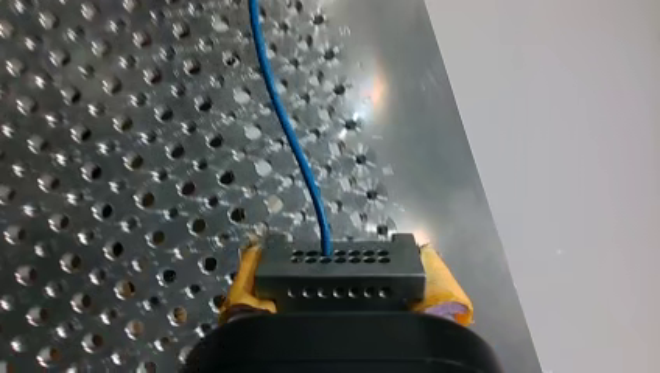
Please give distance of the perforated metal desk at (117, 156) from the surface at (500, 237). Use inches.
Approx. 8.2 in.
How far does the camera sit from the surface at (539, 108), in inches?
Approx. 10.9 in.
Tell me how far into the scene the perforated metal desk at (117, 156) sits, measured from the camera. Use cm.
Approx. 23.2 cm.
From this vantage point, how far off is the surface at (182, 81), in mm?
Approx. 240 mm.
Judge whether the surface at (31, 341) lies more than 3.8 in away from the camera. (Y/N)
Y.
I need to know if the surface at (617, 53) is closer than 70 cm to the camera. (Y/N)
Y.
